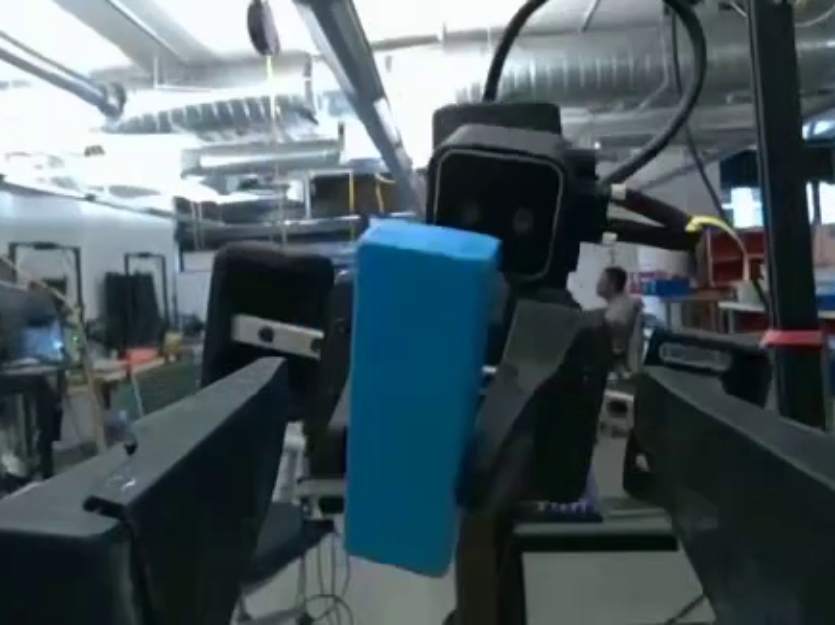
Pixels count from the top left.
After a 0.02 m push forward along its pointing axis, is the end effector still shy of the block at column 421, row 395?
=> No.
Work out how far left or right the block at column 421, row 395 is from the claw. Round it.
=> Left: 0.01 m.
